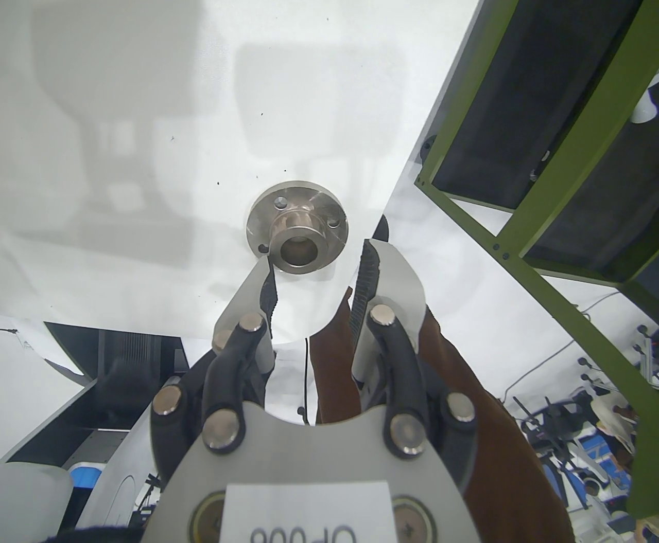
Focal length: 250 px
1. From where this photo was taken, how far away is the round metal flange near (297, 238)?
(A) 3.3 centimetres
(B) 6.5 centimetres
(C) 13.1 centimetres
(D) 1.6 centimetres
(C)
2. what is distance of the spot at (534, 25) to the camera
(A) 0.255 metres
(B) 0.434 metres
(B)
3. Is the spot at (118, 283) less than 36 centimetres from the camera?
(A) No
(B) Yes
(B)
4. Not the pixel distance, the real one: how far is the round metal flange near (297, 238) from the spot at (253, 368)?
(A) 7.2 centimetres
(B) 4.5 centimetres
(A)
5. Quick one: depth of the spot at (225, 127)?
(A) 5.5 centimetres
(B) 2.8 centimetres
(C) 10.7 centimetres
(C)
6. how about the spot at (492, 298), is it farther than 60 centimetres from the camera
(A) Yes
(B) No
(A)
